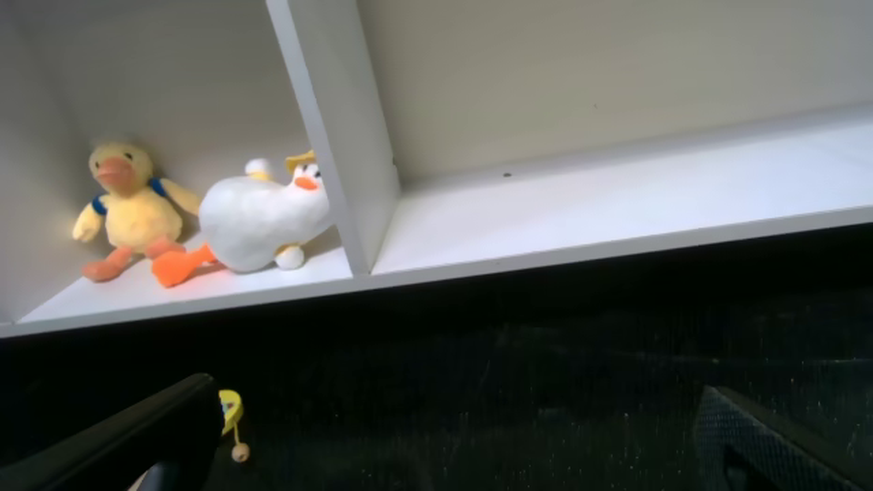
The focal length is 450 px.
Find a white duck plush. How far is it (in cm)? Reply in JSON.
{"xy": [265, 217], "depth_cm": 34.0}
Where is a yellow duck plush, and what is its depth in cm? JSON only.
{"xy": [143, 220], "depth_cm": 43.0}
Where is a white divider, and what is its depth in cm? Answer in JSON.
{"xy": [319, 33], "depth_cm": 29.6}
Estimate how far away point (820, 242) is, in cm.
39.7
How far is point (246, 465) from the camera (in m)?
0.309
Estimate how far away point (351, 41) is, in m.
0.371
